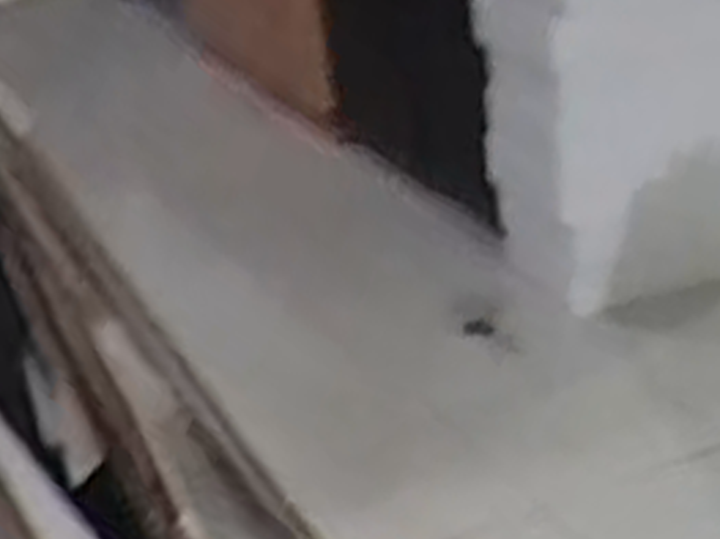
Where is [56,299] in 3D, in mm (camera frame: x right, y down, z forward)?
(-370, 37, 2018)

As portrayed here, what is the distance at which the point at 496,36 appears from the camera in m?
2.895

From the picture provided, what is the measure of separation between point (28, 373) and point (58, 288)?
0.152 meters

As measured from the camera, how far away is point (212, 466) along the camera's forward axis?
2210mm

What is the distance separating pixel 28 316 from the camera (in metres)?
2.048

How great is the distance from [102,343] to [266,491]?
34.6cm

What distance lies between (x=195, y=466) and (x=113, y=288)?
0.342m

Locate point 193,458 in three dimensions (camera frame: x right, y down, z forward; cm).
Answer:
(-22.3, 25.2, 219.7)

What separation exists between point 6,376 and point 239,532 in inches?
15.19

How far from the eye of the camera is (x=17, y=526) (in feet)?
4.288

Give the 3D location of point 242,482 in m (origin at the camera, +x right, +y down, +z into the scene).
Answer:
(-0.159, 0.288, 2.217)

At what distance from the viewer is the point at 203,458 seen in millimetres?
2204

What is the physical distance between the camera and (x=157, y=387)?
2101 mm

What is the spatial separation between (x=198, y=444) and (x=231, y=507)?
0.104m

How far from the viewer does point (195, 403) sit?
6.985ft

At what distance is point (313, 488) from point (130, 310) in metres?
0.949

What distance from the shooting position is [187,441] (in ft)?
7.089

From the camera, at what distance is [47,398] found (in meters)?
2.116
